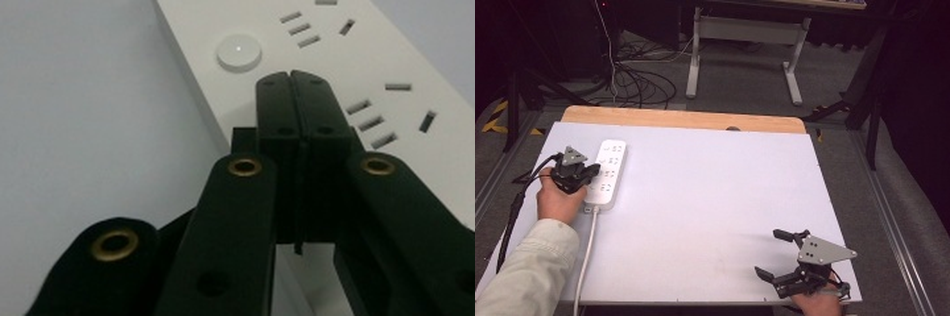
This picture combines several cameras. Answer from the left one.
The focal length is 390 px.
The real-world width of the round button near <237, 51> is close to 0.6 inches.
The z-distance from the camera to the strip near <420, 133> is 4.2 inches.
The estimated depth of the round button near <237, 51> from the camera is 5.0 inches.
